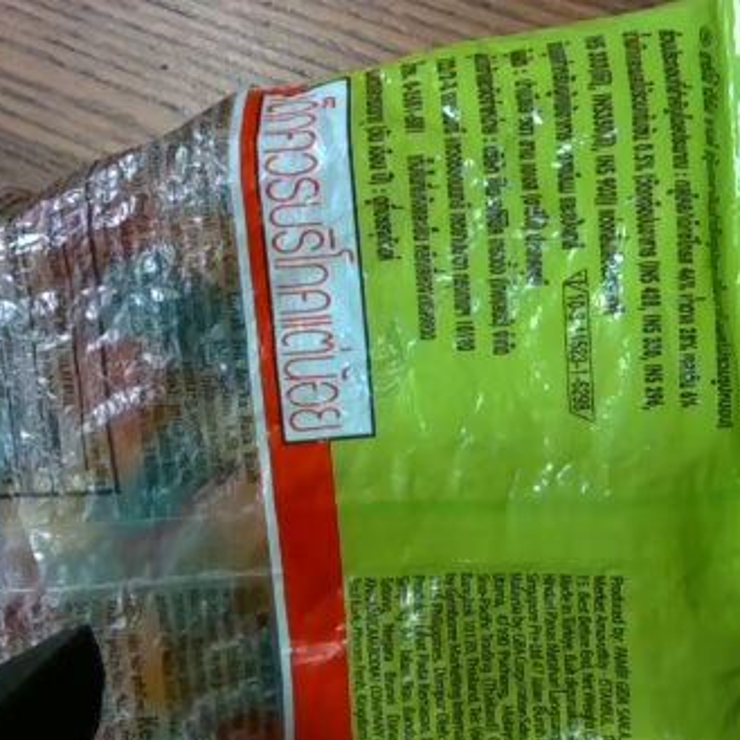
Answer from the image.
Question: To aim straight at the green packet at (372, 403), how far up or down in the end effector's frame should the gripper travel? Use mm. A rough figure will do.
Answer: 33 millimetres up

Question: lateral delta fingertips to the green packet at (372, 403)
Use mm. A rough figure will do.
Answer: 7 millimetres left

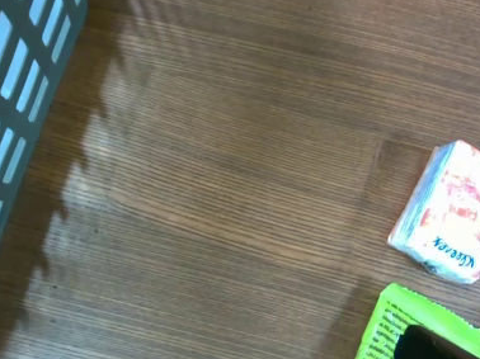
Question: lateral delta fingertips to the green packet at (404, 308)
Use mm. A rough figure will do.
Answer: 129 millimetres right

